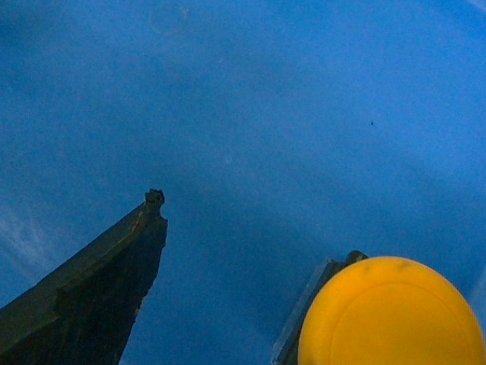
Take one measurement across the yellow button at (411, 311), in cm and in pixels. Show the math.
Actual size ≈ 3.3 cm
Endpoints: (308, 311), (472, 311)
Size in pixels = 472 − 308 = 164 px
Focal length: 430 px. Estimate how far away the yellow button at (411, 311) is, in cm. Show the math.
Distance = focal length × actual size / size in pixels = 430 × 3.3 / 164 = 8.7 cm
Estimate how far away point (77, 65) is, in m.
0.180
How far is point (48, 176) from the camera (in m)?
0.161
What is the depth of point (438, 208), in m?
0.173
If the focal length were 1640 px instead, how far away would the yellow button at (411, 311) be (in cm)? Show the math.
Distance = focal length × actual size / size in pixels = 1640 × 3.3 / 164 = 33.0 cm
